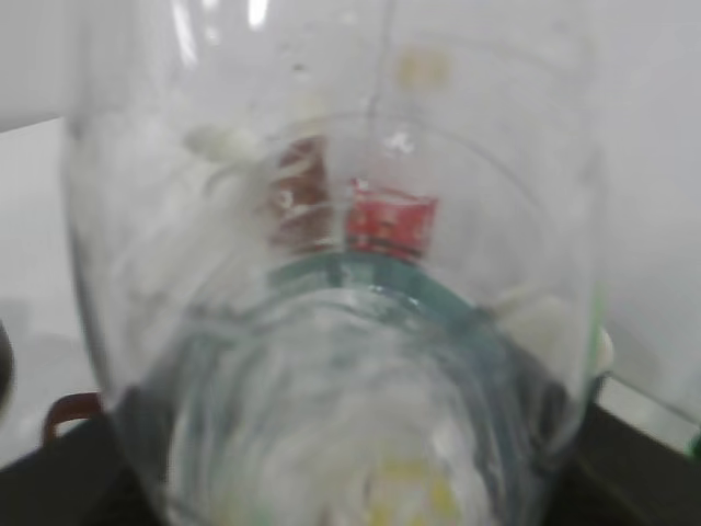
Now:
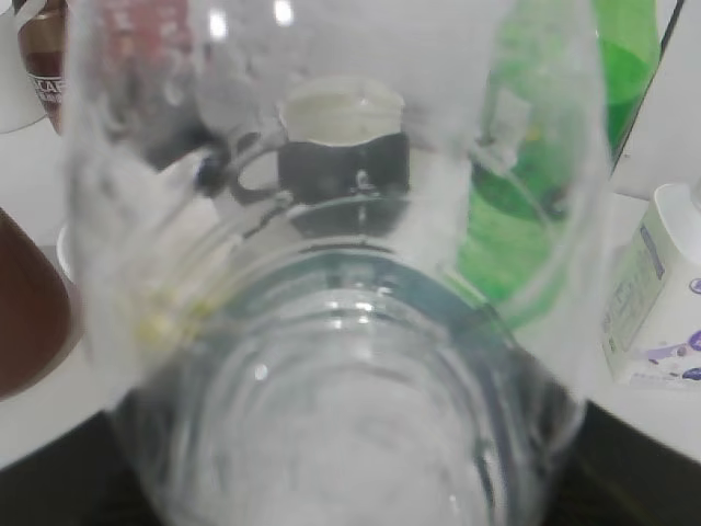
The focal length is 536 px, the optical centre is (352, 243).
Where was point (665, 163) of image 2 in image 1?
out of view
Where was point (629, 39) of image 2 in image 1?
out of view
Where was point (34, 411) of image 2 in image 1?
out of view
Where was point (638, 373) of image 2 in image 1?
out of view
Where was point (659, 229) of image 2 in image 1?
out of view
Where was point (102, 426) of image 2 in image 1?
on the gripper
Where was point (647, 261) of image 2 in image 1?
out of view
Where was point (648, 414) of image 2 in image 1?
out of view
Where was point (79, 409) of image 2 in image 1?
out of view
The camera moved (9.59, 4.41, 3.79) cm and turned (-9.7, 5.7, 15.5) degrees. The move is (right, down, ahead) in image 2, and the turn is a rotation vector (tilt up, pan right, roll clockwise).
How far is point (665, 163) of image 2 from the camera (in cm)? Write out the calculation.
In image 1: out of view, so can't triangulate
Depth by eye ≈ 35.5 cm
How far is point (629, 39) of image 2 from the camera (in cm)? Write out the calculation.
In image 1: out of view, so can't triangulate
Depth by eye ≈ 22.5 cm
